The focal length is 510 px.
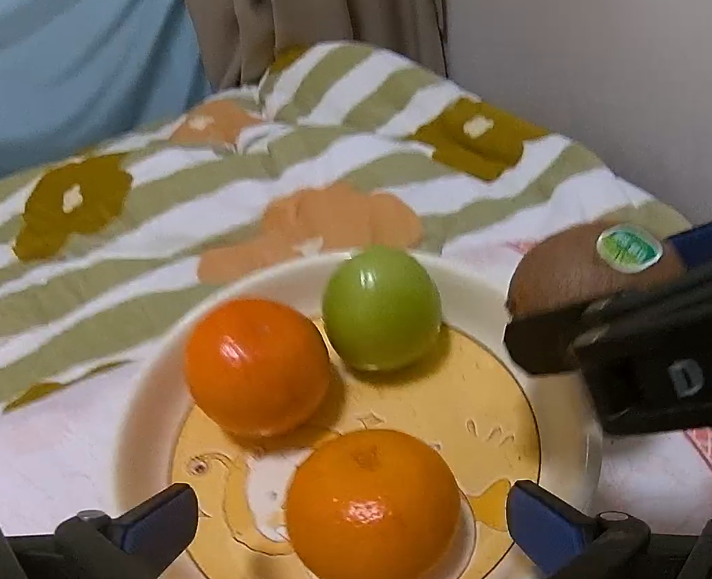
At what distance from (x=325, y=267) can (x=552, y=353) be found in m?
0.153

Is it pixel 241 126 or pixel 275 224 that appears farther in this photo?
pixel 241 126

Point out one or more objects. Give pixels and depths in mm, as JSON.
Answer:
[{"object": "plate", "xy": [155, 390], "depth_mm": 222}, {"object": "green fruit", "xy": [382, 309], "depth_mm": 217}]

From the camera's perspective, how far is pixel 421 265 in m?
0.254

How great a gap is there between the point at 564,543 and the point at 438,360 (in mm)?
142

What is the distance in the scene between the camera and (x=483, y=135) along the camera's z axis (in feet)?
2.559

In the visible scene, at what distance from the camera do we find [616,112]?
85.9 cm

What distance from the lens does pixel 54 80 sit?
3.684 ft

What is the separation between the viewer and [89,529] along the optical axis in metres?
0.086

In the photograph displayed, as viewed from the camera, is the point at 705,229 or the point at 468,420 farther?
the point at 468,420

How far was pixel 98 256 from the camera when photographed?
0.691 meters

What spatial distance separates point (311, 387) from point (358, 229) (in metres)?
0.452

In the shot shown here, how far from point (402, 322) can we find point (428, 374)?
0.110 feet

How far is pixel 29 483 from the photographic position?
21.7 centimetres

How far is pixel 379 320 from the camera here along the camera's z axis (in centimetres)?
21.8

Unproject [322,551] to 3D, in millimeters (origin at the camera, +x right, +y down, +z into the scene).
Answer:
(-11, 82, 148)

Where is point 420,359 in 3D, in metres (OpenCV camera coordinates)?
(0.031, 0.033, 0.242)

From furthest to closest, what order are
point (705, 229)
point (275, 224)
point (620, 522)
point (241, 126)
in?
point (241, 126)
point (275, 224)
point (705, 229)
point (620, 522)
